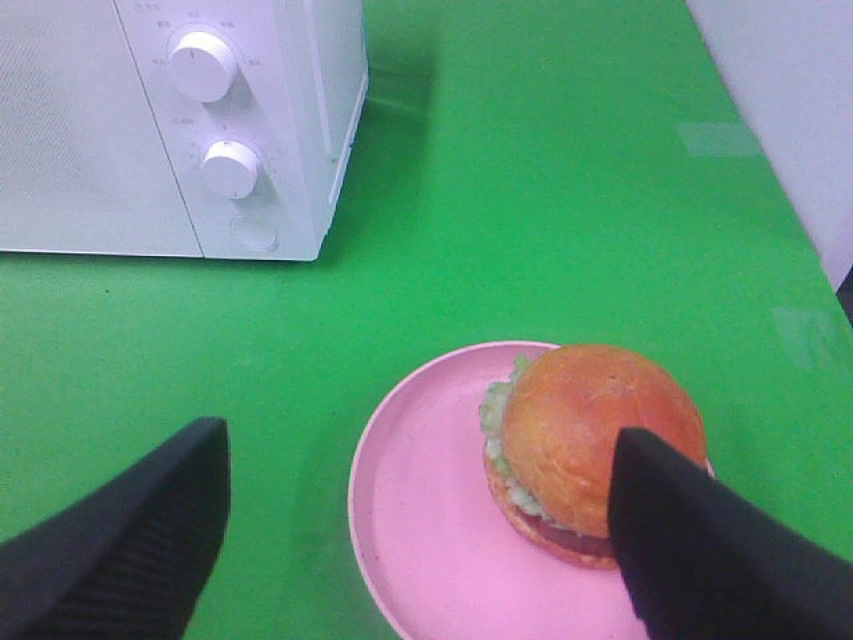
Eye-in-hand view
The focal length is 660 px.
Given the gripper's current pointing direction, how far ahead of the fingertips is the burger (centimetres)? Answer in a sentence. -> It's 16.3 cm.
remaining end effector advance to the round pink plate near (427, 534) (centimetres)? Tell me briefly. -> About 20.4 cm along the axis.
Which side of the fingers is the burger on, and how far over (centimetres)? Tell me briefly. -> Something like 7.8 cm to the right.
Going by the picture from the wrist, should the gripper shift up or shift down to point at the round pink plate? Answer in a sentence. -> It's down.
